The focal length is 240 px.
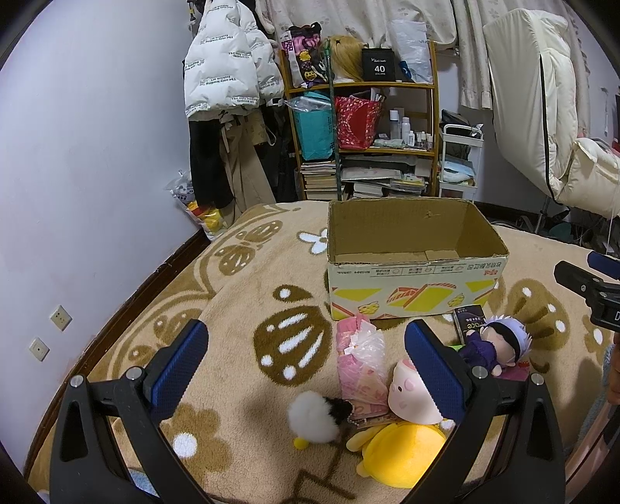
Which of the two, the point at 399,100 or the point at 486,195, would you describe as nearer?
the point at 399,100

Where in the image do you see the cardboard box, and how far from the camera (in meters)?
[411, 278], 0.255 meters

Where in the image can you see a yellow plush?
(403, 452)

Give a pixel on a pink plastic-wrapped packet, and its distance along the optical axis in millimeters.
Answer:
(360, 357), 254 millimeters

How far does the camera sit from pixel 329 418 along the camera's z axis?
18.9cm

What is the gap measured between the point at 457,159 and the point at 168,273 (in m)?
1.61

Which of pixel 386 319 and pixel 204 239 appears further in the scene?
pixel 204 239

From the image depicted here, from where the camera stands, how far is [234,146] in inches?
39.78

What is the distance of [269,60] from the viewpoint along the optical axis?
765 mm

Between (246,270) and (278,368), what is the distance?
19.3cm

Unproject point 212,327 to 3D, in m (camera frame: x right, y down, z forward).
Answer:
(-0.144, 0.114, 0.334)

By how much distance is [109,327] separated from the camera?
2.654 feet

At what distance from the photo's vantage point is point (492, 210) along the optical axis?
1.14 meters

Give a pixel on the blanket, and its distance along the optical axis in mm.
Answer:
[240, 295], 379 mm

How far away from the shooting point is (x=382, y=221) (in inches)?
14.55

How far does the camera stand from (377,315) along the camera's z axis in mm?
305

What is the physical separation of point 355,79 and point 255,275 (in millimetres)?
1000

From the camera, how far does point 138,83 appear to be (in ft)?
2.31

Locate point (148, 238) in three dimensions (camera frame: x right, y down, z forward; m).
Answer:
(-0.786, -0.072, 1.005)

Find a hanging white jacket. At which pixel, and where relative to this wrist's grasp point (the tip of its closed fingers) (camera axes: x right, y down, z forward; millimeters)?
(225, 73), offset (-298, -695, 527)

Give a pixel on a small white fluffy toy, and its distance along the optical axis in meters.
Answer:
(314, 417), 0.188 meters

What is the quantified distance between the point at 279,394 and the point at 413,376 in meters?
0.16

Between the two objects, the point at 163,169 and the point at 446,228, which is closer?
the point at 446,228
